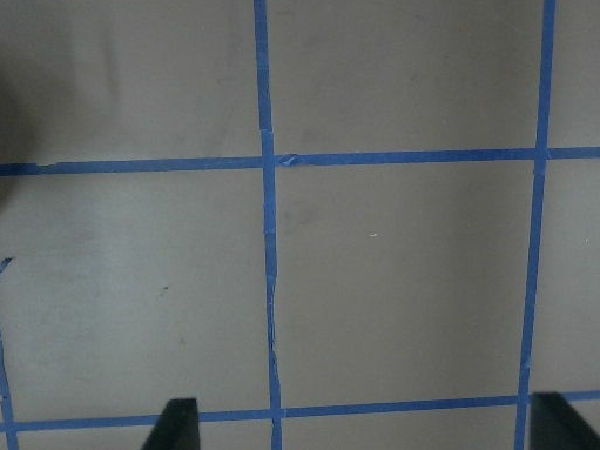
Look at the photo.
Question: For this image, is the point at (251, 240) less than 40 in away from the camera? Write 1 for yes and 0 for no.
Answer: 1

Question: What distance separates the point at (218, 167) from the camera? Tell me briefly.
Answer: Close to 18.3 in.

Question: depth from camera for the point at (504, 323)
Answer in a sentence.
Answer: It's roughly 20.0 in from the lens.

